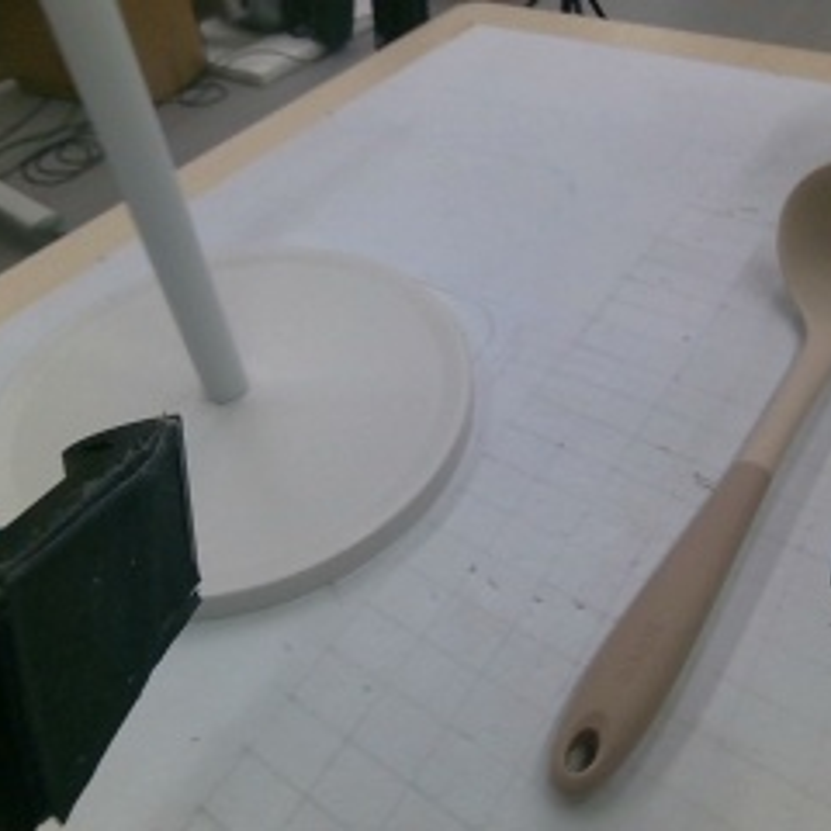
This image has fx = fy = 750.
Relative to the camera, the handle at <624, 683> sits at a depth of 22 cm.
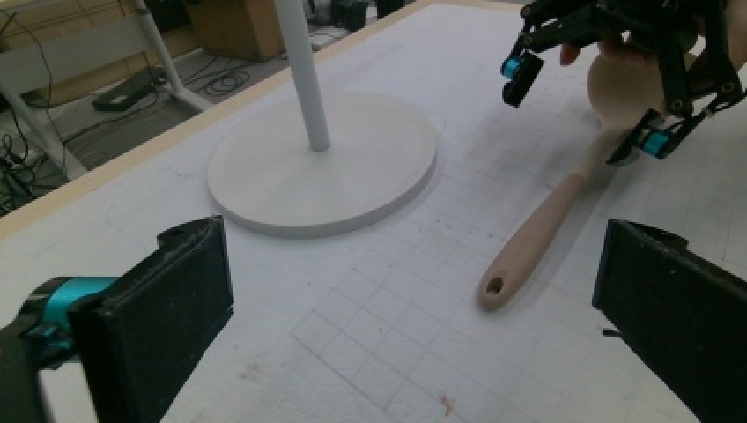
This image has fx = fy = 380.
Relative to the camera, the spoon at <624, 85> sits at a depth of 33 cm.
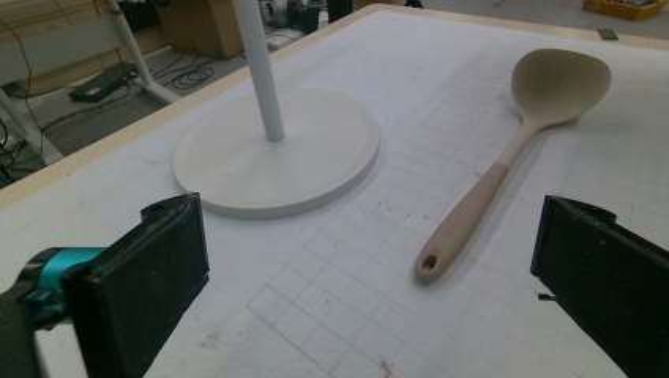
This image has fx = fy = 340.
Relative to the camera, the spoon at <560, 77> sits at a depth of 36 cm.
